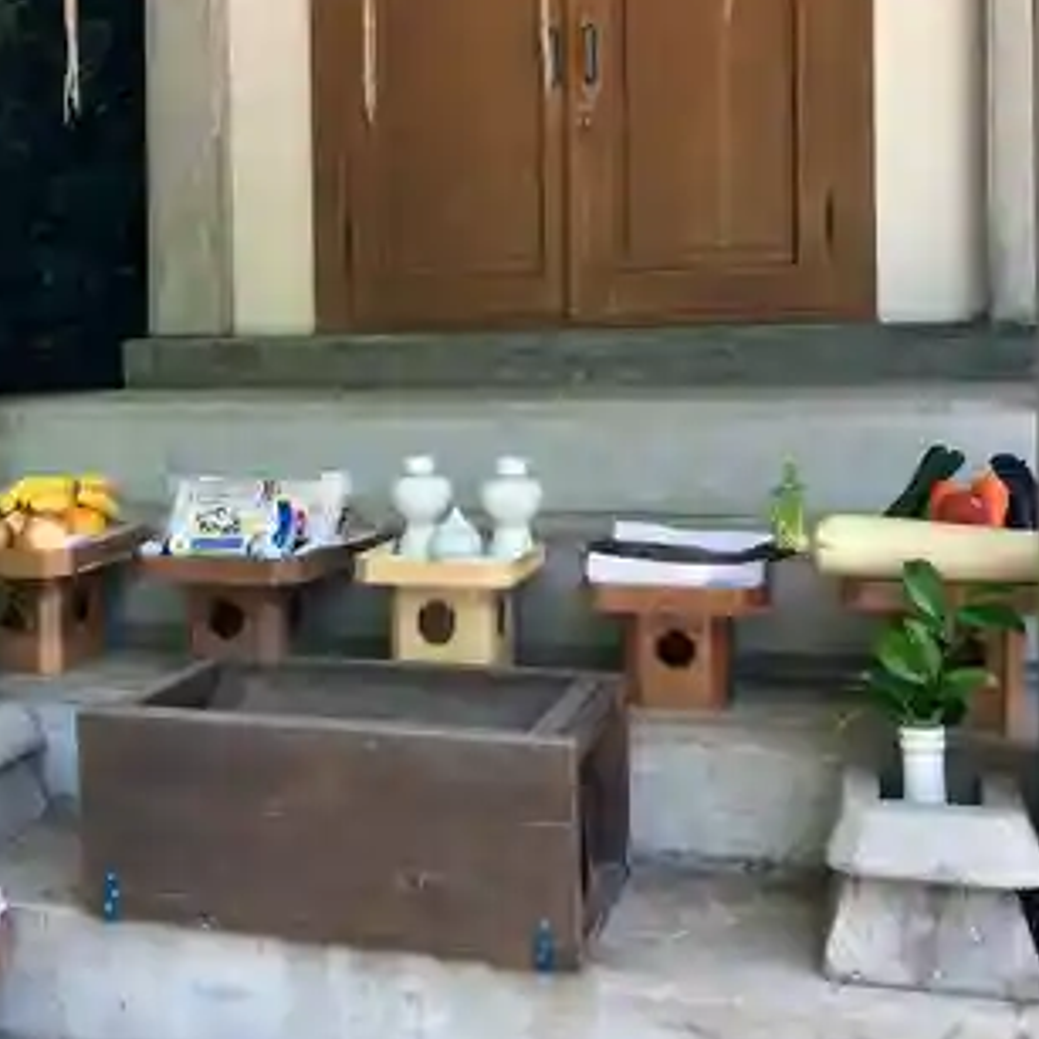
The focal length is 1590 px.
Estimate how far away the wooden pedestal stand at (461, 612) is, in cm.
202.9
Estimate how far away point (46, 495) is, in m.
2.303
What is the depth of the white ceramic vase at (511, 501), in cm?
203.6
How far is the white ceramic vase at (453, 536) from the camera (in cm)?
202.0
